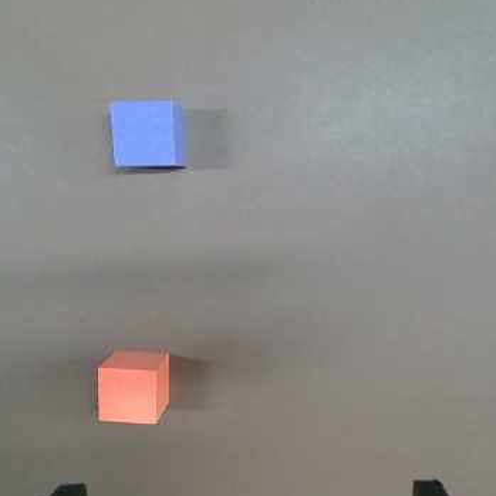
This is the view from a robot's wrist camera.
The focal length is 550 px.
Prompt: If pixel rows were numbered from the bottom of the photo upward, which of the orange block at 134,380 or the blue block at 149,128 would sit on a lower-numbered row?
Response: The orange block.

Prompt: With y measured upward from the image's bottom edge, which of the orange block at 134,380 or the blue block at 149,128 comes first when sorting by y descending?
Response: The blue block.

